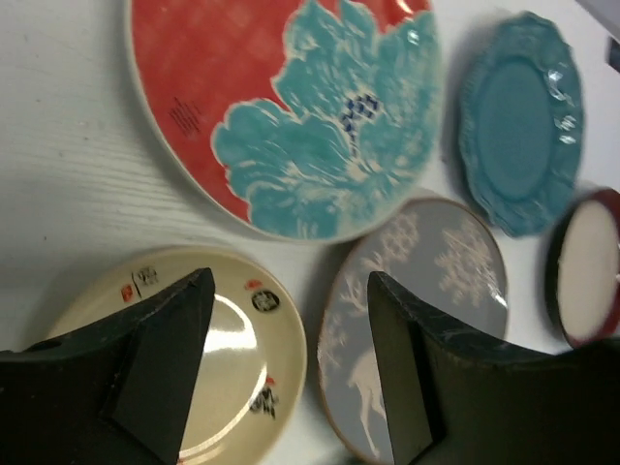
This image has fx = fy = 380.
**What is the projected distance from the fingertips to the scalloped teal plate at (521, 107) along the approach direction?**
Approximately 0.25m.

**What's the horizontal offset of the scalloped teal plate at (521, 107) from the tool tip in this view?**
0.22m to the right, approximately.

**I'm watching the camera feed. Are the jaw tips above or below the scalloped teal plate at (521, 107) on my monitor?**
In the shot, the jaw tips are below the scalloped teal plate at (521, 107).

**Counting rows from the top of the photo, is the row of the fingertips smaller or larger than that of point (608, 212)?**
The row number is larger for the fingertips.

